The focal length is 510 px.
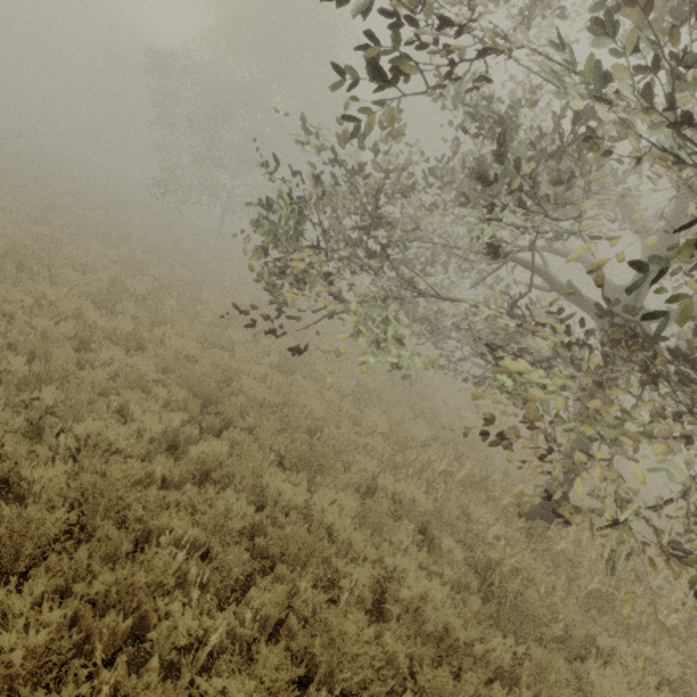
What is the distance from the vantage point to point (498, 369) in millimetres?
5937

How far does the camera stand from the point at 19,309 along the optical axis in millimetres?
8976

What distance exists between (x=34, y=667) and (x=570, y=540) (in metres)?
8.45

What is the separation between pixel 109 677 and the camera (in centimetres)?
376

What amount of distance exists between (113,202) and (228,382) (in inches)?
919

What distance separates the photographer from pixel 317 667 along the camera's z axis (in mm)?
4738

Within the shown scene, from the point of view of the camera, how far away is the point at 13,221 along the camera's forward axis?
51.3 feet

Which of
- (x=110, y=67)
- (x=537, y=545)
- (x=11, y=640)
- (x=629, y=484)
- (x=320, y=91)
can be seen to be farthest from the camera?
(x=110, y=67)

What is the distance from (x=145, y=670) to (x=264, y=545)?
2.22 meters

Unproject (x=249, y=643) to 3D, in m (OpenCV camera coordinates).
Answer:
(-0.94, 2.76, 4.82)

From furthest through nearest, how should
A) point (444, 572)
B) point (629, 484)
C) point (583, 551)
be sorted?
1. point (629, 484)
2. point (583, 551)
3. point (444, 572)

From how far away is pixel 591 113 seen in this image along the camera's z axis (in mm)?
5928

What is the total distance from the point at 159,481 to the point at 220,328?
7.20m

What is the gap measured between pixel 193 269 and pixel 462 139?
2317cm

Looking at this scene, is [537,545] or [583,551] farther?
[583,551]

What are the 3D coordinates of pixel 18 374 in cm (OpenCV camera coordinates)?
(-451, 35, 684)

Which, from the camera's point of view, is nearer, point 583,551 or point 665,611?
point 665,611

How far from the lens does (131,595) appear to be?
14.6ft

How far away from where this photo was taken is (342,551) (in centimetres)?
622

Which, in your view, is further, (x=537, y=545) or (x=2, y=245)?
(x=2, y=245)

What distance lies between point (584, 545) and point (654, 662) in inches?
91.7

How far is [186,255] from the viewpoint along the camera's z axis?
21954 millimetres
